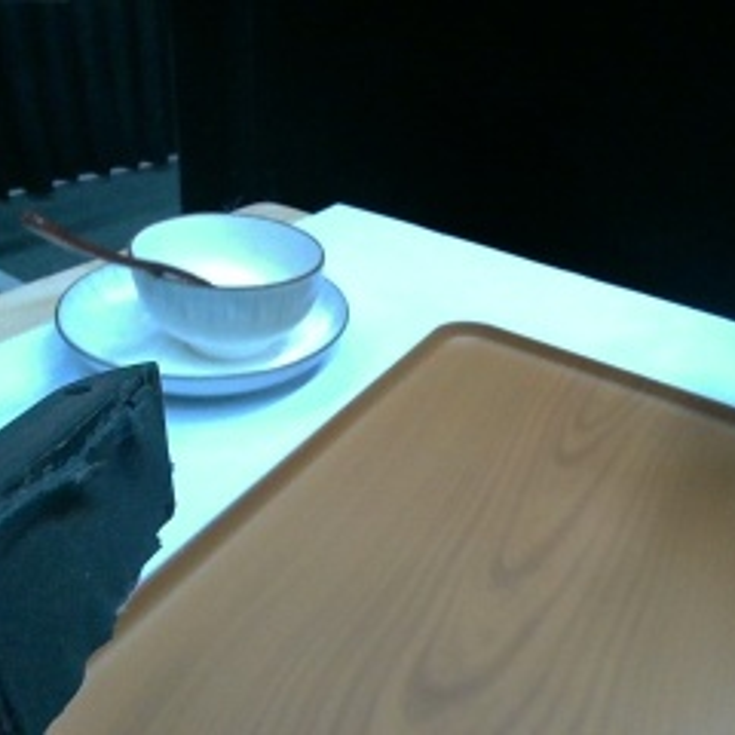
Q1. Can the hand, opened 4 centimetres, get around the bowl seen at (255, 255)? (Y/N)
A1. N

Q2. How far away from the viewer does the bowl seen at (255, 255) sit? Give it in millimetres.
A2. Looks like 453 millimetres.

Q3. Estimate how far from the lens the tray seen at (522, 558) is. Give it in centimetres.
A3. 31.5 centimetres or so.

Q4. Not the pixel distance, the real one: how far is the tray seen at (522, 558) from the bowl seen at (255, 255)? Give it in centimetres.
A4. ~27.0 centimetres

